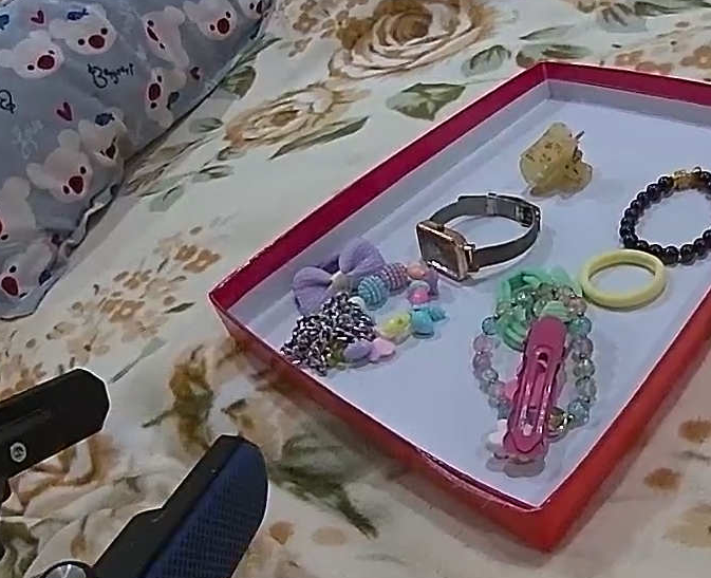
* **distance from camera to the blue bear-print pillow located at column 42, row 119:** 591 mm
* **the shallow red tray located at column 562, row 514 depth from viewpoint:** 187 mm
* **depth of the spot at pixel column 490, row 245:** 331 mm
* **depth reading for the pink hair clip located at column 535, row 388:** 233 mm
